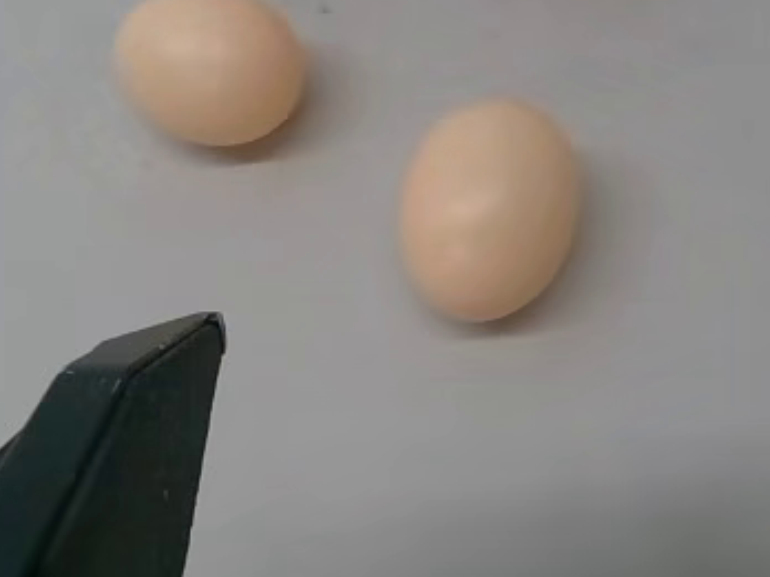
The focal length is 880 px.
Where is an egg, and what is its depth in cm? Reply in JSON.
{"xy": [490, 202], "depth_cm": 16.8}
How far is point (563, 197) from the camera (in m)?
0.17
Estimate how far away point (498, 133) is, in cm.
17.5
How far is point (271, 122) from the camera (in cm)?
20.9
